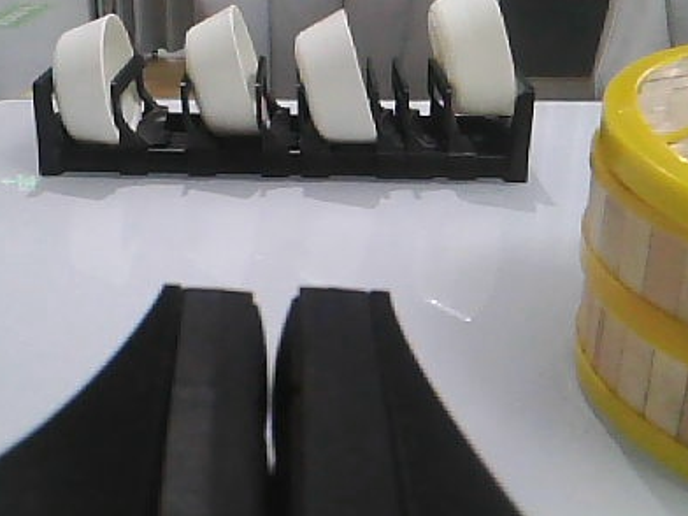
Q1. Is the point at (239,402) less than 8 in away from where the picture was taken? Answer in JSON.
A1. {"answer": true}

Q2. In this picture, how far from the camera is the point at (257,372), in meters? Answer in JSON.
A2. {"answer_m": 0.11}

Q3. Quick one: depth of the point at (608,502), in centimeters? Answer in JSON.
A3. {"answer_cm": 39}

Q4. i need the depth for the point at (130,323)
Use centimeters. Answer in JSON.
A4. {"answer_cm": 50}

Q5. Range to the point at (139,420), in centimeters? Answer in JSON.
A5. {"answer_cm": 9}

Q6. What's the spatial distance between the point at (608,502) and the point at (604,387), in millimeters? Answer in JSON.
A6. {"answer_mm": 62}

